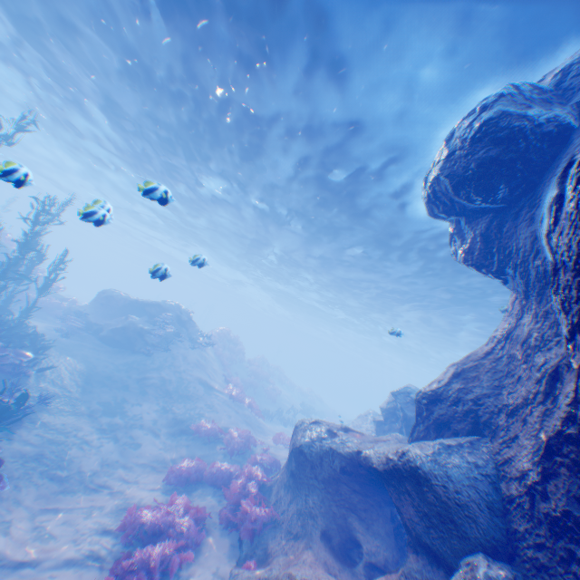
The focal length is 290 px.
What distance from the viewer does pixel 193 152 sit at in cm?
1677

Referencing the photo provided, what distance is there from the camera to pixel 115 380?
46.4ft

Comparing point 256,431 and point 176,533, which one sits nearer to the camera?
point 176,533

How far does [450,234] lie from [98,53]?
52.3 feet

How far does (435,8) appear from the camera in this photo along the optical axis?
6.65 meters

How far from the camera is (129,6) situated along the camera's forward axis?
9.78 m

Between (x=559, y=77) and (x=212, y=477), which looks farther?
(x=212, y=477)

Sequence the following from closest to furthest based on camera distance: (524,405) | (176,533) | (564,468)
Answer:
(564,468), (524,405), (176,533)

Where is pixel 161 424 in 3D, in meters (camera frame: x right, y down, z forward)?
(-5.78, 6.07, 13.07)

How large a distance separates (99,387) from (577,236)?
53.5ft

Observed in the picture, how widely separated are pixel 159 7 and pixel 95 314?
55.6 ft

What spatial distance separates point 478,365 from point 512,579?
3724 mm

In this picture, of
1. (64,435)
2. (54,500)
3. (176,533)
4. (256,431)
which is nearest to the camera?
(176,533)

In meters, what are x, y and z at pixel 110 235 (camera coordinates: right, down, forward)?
(-37.57, -11.45, 60.56)

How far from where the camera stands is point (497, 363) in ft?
20.3

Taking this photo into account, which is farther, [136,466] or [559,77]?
[136,466]

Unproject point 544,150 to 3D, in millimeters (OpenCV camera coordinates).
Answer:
(4530, -2479, 5168)

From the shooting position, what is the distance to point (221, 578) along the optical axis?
6516mm

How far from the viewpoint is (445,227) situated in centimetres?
1371

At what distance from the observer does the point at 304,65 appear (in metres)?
9.20

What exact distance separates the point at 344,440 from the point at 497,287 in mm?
14296

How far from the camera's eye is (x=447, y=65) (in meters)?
7.60

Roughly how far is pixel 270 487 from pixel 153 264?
77.7 meters
